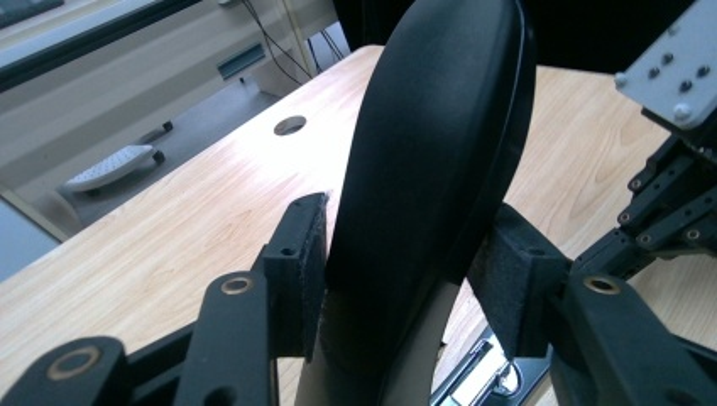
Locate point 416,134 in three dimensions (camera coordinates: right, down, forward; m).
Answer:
(0.012, -0.014, 0.077)

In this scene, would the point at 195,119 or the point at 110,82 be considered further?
the point at 195,119

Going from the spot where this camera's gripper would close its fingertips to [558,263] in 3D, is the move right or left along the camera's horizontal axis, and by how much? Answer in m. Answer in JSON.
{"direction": "right", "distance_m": 0.029}

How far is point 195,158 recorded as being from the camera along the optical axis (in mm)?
531

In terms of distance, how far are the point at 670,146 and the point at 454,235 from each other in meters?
0.204

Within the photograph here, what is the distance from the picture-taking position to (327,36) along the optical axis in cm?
170.8

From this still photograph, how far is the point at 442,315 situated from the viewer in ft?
0.285

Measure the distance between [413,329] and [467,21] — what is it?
0.066 meters

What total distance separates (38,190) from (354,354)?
5.047ft

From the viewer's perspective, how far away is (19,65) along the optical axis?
2.727 ft

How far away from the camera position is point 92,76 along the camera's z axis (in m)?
1.206

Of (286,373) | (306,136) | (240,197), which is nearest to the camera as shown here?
(286,373)

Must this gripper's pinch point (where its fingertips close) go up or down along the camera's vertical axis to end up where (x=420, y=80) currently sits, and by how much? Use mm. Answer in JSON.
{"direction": "up", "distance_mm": 33}

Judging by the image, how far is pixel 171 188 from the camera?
0.487m

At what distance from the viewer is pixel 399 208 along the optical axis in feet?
0.261

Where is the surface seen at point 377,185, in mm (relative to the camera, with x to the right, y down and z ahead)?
(4, -4, 83)

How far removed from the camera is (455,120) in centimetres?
7.3

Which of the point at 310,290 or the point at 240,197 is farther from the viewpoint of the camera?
the point at 240,197

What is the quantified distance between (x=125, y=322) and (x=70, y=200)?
1.810m

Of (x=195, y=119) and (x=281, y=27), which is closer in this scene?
(x=281, y=27)

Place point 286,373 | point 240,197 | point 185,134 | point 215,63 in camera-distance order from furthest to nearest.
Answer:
point 185,134 → point 215,63 → point 240,197 → point 286,373

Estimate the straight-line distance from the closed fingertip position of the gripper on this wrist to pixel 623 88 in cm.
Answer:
15.6

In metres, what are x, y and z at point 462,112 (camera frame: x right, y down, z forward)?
(0.020, -0.018, 0.072)

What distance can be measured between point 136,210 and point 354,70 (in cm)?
39.0

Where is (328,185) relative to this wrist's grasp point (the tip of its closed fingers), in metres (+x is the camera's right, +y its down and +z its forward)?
(-0.043, -0.027, 0.296)

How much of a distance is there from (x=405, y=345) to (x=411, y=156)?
1.68 inches

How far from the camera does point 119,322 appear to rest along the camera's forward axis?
34.4 cm
